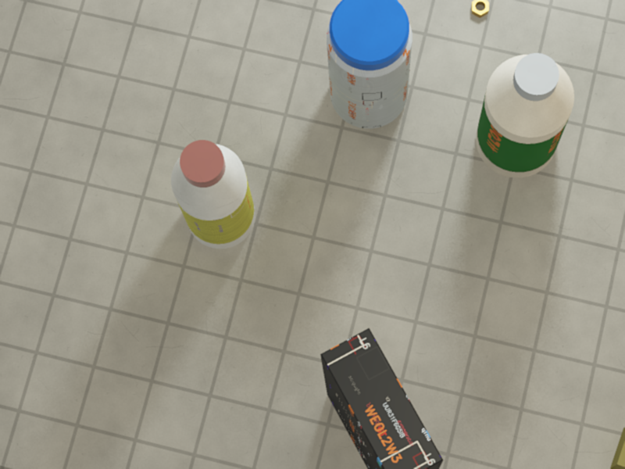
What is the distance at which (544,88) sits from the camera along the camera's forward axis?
1.01 m

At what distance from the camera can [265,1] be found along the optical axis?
3.909 ft

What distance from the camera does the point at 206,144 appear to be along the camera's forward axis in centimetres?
101.4

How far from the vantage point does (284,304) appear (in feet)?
3.71

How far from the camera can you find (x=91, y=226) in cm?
115.0

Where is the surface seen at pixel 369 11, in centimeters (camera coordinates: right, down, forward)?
(4.0, -15.4, 103.7)

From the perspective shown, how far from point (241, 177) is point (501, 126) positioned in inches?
7.36

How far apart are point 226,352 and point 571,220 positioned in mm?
280

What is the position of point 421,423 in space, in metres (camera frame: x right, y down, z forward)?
(0.067, 0.117, 0.926)

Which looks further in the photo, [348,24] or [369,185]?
[369,185]

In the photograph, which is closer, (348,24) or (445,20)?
(348,24)

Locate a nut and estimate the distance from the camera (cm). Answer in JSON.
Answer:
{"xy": [480, 12], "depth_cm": 117.6}

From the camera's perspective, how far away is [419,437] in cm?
92.3

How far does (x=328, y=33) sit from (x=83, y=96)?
0.23m

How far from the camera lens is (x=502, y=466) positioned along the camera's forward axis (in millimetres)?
1095

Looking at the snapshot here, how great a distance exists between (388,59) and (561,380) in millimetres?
275

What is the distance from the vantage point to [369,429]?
3.037 ft

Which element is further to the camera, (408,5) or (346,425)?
(408,5)
